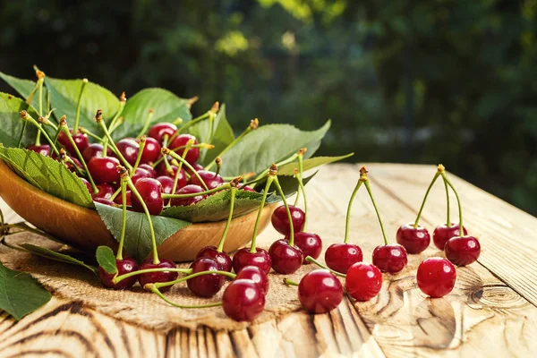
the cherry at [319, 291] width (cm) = 2.0
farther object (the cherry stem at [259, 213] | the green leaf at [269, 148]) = green leaf
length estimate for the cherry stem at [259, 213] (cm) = 3.9
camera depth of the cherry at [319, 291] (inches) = 17.4
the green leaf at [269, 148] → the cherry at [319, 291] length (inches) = 5.9
